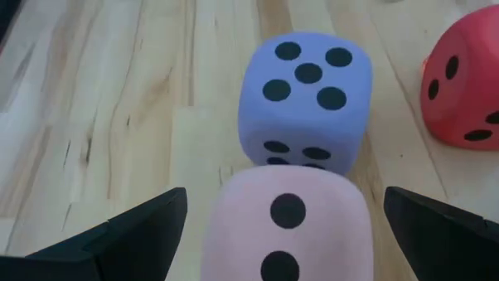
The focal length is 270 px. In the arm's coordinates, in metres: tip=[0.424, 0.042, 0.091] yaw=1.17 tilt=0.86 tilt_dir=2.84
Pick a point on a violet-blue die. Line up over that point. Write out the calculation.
Violet-blue die: at (305, 91)
Spot straight below the gripper: (292, 214)
Offset right in the image ≈ 0.011 m
Offset up in the image ≈ 0.074 m
Image right, in the arm's axes = (cos(yaw), sin(yaw)) = (cos(1.17), sin(1.17)) = (0.390, 0.921)
Image up, in the arm's axes = (-sin(yaw), cos(yaw)) = (-0.921, 0.390)
Move = offset right × image right + offset up × image up = 0.011 × (0.390, 0.921) + 0.074 × (-0.921, 0.390) = (-0.064, 0.039) m
Goal = tip + move = (0.424, 0.042) + (-0.064, 0.039) = (0.360, 0.081) m
Distance to move = √((-0.064)² + 0.039²) = 0.075 m
Lined up to begin with (within 0.02 m)? 0.075 ≥ 0.02, so no
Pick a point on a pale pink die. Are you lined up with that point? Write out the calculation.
Pale pink die: at (280, 232)
Spot straight below the gripper: (292, 214)
Offset right in the image ≈ -0.006 m
Offset up in the image ≈ -0.008 m
Image right, in the arm's axes = (cos(yaw), sin(yaw)) = (cos(1.17), sin(1.17)) = (0.390, 0.921)
Image up, in the arm's axes = (-sin(yaw), cos(yaw)) = (-0.921, 0.390)
Move = offset right × image right + offset up × image up = -0.006 × (0.390, 0.921) + (-0.008) × (-0.921, 0.390) = (0.005, -0.009) m
Goal = tip + move = (0.424, 0.042) + (0.005, -0.009) = (0.429, 0.033) m
Distance to move = √(0.005² + (-0.009)²) = 0.010 m
Lined up (within 0.02 m)? 0.010 < 0.02, so yes
